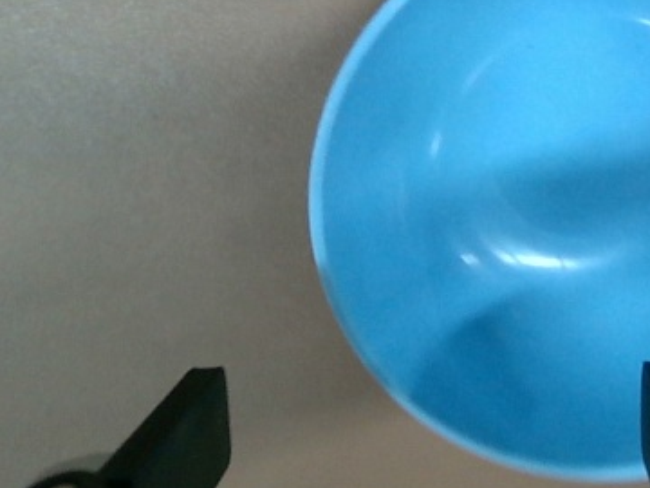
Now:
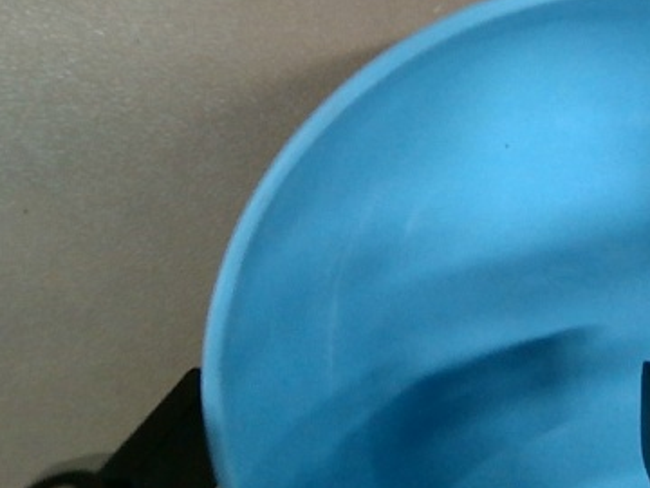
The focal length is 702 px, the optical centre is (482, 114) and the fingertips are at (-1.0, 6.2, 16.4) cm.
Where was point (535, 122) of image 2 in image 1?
[552, 24]
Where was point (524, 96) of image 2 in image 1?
[541, 6]
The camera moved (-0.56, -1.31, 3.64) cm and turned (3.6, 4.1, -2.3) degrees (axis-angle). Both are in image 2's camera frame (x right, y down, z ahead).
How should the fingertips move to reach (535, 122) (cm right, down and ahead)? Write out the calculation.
In image 1: (552, 24)
Lens distortion: small
Corrected for the turn = (552, 24) rotated by (-3.6, -4.1, 2.3) degrees = (504, 71)
Shift in y = 71 − 122 = -51 px
Pixels from centre = 71 − 114 = -43 px
Depth = (focal length × move down − pixels from centre × move ahead) ÷ shift = (702 × (-1.31) − (-43) × 3.64) ÷ (-51) = (-919.62 − (-156.52)) ÷ (-51) = -763.1 ÷ (-51) = 15.0 cm
Right of the camera = (x − centre x) × depth ÷ focal length = (535 − 482) × 15.0 ÷ 702 = 1.1 cm
Down from the camera = (y − centre y) × depth ÷ focal length = (122 − 114) × 15.0 ÷ 702 = 0.2 cm
Offset = (right, down, depth) − fingertips = (1.1, 0.2, 15.0) − (-1.0, 6.2, 16.4) = (2.1, -6.0, -1.4) cm
Between the fingers? no
